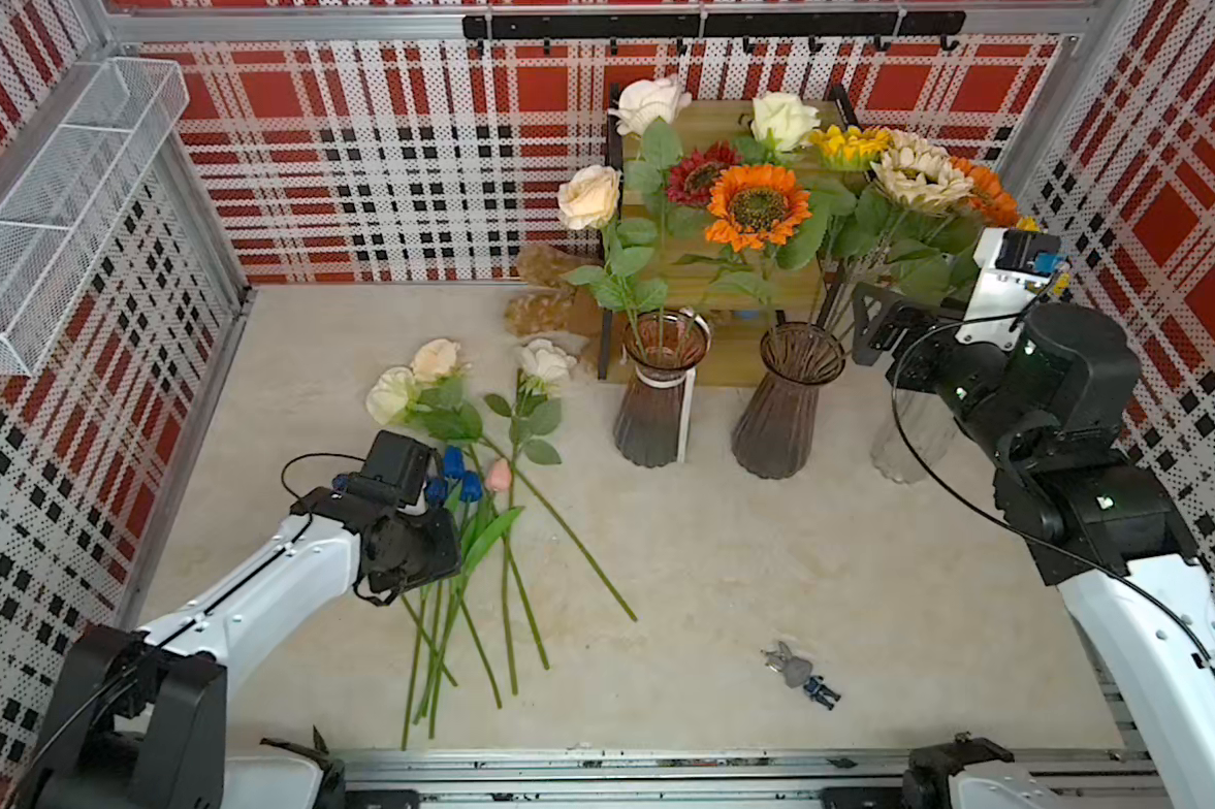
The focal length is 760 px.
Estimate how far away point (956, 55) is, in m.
0.978
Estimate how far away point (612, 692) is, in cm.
83.8
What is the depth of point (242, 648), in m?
0.482
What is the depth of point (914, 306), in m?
0.590
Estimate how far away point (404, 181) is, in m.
1.147
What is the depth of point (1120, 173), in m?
0.910
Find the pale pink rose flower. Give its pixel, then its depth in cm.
(651, 106), 79.6 cm
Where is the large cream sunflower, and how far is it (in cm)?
(915, 167), 75.6 cm
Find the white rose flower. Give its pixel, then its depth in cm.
(784, 121), 80.1 cm
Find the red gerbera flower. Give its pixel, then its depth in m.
(690, 175), 0.792 m
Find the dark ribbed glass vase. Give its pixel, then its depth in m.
(773, 437), 0.957 m
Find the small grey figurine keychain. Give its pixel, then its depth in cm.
(796, 670), 83.5 cm
